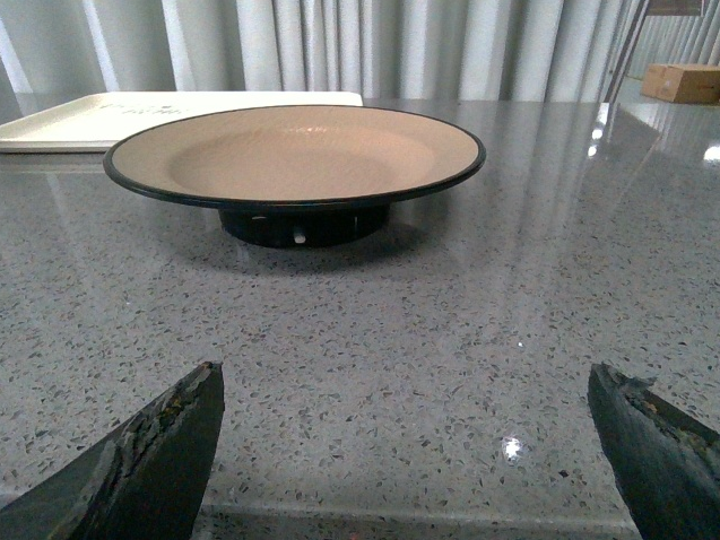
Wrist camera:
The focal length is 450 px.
Between the plate at pixel (297, 157) and the surface at (509, 438), which is at greater depth?
Answer:
plate at pixel (297, 157)
Which has the larger depth value, the surface at (374, 482) or the surface at (279, 260)?
Answer:
surface at (279, 260)
How far does the camera sit from the surface at (367, 154)? I need it in inches. Just the number.
Answer:
13.3
Seen from the camera, which is farther off, the surface at (465, 101) or the surface at (608, 220)?
Answer:
surface at (465, 101)
Checking: how far is the surface at (313, 461) from my camera right now? I need it in inches. Just the number.
Answer:
5.4
Judging from the image, how far is the plate at pixel (297, 157) from the surface at (367, 154)? I need it in inches. Just the number.
Answer:
2.1
